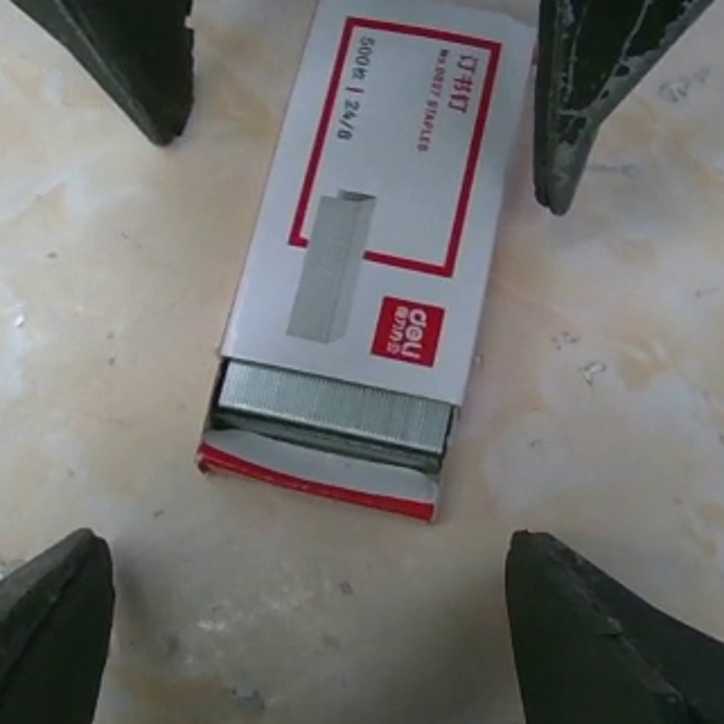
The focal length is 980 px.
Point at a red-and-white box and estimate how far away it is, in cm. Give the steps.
Pixel: (371, 253)
Edge pixels: (314, 493), (429, 3)
Size in pixels = sqrt((429 - 314)**2 + (493 - 3)**2) = 503 px
True size ~ 8.5 cm
Distance from the camera = focal length * true size / size in pixels = 980 * 8.5 / 503 = 16.6 cm
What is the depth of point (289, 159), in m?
0.160
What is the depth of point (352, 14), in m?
0.165
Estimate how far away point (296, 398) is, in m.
0.153
